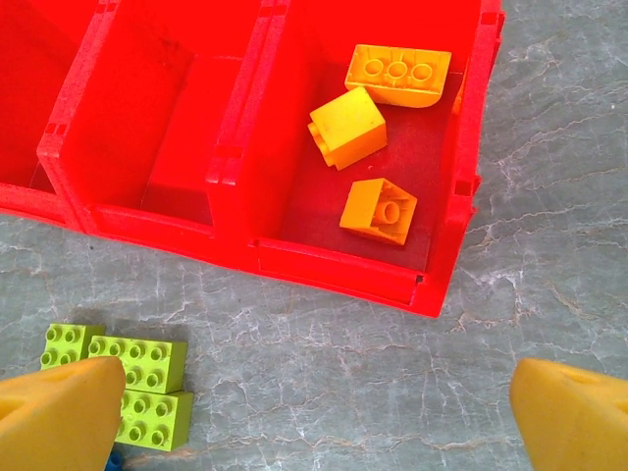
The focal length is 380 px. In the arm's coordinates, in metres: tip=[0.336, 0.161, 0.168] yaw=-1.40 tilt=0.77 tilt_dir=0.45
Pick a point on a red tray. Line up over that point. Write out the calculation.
Red tray: pixel (148, 221)
Where the gripper would land: (383, 355)
Offset right in the image ≈ -0.138 m
Offset up in the image ≈ 0.082 m
Image right, in the arm's axes = (cos(yaw), sin(yaw)) = (cos(-1.40), sin(-1.40)) = (0.170, -0.985)
Image up, in the arm's axes = (-sin(yaw), cos(yaw)) = (0.985, 0.170)
Move = offset right × image right + offset up × image up = -0.138 × (0.170, -0.985) + 0.082 × (0.985, 0.170) = (0.057, 0.150) m
Goal = tip + move = (0.336, 0.161) + (0.057, 0.150) = (0.393, 0.311) m
Length of the move = √(0.057² + 0.150²) = 0.160 m
Already lined up (within 0.02 m)? 0.160 ≥ 0.02, so no
